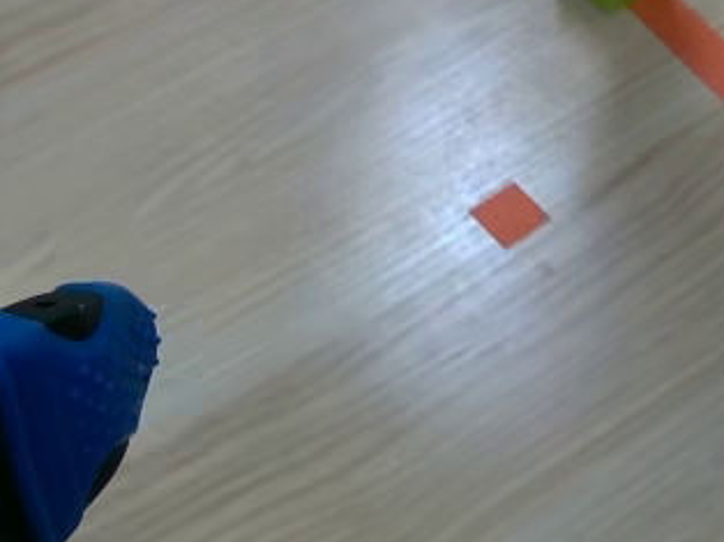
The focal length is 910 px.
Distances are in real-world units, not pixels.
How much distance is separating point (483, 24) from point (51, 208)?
17.2cm

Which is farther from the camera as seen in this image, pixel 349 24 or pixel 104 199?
pixel 349 24

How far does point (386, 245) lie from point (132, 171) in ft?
0.317

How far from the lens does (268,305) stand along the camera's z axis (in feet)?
0.983

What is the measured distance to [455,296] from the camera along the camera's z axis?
294mm

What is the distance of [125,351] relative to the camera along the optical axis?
4.06 inches

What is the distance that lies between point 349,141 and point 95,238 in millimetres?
94

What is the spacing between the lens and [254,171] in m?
0.325

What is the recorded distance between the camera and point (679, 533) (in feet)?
0.827

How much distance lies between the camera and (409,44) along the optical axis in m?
0.344

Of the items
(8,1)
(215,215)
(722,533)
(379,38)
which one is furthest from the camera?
(8,1)

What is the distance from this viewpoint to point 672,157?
30.9 centimetres

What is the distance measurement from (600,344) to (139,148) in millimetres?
177

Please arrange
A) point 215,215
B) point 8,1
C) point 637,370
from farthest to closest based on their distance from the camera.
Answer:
point 8,1 > point 215,215 > point 637,370

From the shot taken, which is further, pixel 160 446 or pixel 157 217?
pixel 157 217

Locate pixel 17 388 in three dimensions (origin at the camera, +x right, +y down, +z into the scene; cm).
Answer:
(-3.3, 1.1, 8.9)

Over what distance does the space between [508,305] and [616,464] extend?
0.199ft

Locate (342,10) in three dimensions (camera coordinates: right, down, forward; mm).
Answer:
(-7, -101, 355)

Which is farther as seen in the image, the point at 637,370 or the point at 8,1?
the point at 8,1

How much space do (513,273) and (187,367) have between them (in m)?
0.109

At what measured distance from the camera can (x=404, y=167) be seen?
31.9 centimetres

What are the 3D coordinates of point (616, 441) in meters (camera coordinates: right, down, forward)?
(0.076, 0.051, 0.266)

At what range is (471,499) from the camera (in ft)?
0.864
